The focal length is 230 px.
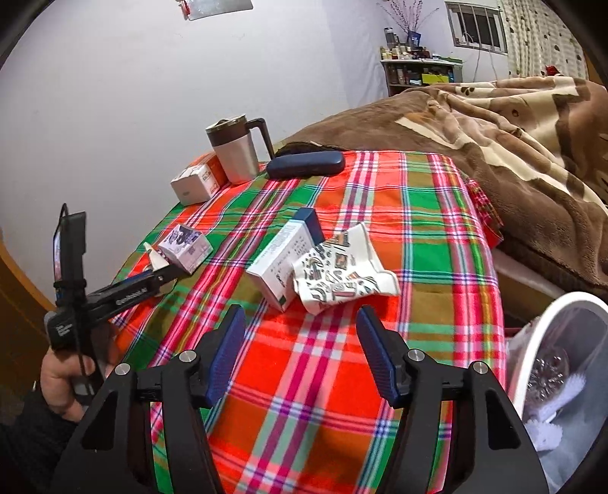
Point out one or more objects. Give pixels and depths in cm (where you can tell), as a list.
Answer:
- white bin (562, 315)
- brown blanket (494, 132)
- mug (236, 148): 41.2 cm
- carton (186, 246): 28.1 cm
- patterned wrapper (341, 273): 21.0 cm
- dark blue case (304, 165): 39.8 cm

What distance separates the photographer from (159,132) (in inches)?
30.96

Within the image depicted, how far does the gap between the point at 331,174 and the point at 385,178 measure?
0.096 metres

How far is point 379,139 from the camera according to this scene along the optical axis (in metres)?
0.473

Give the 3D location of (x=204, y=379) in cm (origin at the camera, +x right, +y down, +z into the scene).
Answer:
(-3.3, 4.5, 6.9)

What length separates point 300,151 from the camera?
0.545 meters

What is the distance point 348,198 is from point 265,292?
0.620 ft

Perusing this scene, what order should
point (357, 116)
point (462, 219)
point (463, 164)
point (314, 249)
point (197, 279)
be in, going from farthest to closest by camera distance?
point (357, 116), point (463, 164), point (197, 279), point (462, 219), point (314, 249)

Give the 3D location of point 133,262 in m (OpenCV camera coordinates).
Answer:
(-0.309, 0.020, 0.363)

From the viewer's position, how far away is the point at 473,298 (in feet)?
0.547

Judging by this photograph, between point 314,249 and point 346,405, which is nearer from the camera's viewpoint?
point 346,405

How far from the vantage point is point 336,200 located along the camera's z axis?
327 mm

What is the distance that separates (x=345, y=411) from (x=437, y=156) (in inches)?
16.40

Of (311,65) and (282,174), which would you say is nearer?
(282,174)

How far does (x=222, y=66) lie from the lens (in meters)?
0.826

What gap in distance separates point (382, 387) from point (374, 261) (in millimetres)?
154

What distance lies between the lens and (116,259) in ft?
2.732

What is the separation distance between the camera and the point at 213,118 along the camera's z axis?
938 mm
